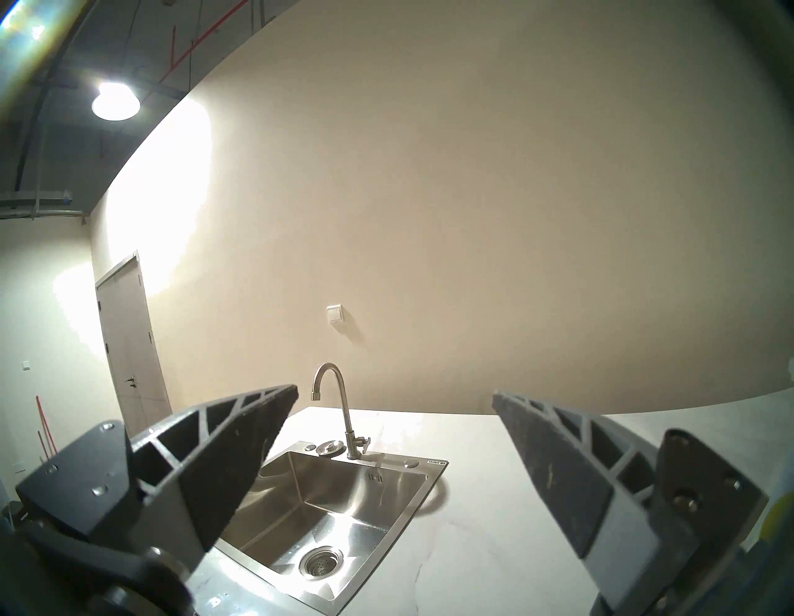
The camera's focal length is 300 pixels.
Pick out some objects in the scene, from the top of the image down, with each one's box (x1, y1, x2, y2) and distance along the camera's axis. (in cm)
- grey door: [96, 257, 171, 436]; 250.4 cm
- white wall socket: [326, 305, 344, 324]; 139.6 cm
- metal faucet: [311, 362, 369, 460]; 81.8 cm
- stainless steel sink: [216, 442, 448, 616]; 78.6 cm
- metal sink strainer: [299, 546, 343, 580]; 66.2 cm

